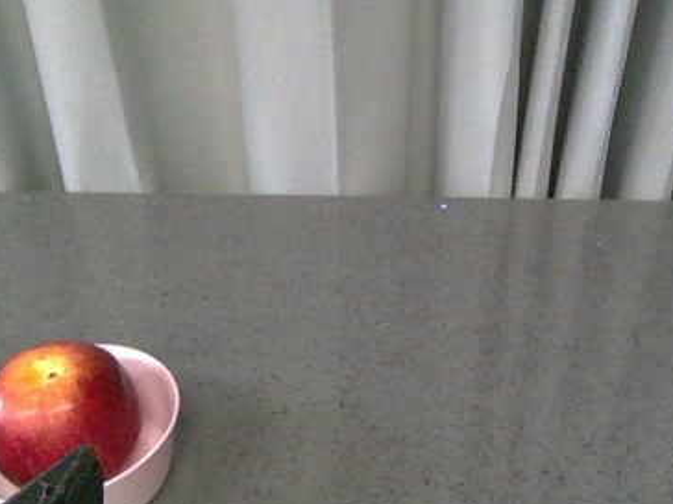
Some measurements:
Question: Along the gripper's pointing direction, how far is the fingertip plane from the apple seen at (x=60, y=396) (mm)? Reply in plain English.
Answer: For the fingertips to be even with the apple seen at (x=60, y=396), the arm must advance 207 mm.

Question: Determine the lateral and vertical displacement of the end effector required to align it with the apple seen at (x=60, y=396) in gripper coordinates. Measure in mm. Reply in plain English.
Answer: The sideways and vertical offset from the gripper's axis to the apple seen at (x=60, y=396) is 146 mm to the left and 146 mm down.

